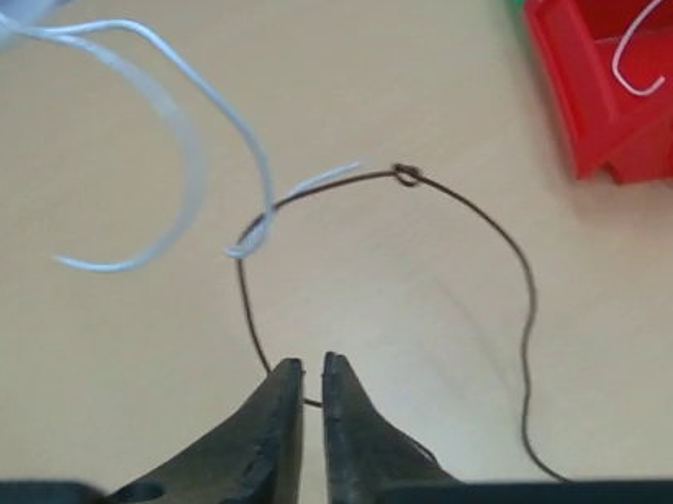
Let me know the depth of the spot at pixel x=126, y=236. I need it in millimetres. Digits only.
358

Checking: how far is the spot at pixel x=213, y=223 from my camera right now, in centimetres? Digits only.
35.2

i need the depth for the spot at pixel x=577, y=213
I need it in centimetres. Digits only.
31.5

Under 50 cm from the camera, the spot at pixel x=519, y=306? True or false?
true

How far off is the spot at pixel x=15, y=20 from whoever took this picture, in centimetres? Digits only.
52.6

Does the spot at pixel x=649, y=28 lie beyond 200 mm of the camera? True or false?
true

